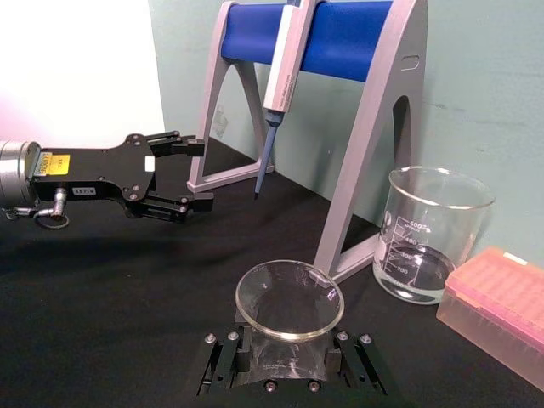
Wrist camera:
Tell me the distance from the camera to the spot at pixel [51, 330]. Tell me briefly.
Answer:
Maybe 29.5cm.
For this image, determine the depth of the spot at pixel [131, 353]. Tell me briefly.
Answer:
Approximately 27.8cm.
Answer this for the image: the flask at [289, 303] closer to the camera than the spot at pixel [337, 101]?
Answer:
Yes
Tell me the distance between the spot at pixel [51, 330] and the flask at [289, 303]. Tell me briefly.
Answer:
Around 25.1cm, point to point.
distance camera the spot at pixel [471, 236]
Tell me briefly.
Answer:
Its depth is about 30.4cm.
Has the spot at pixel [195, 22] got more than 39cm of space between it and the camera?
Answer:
Yes
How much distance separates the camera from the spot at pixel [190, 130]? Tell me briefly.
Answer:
The spot at pixel [190, 130] sits about 90.0cm away.
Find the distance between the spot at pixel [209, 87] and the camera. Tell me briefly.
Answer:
48.5cm from the camera.
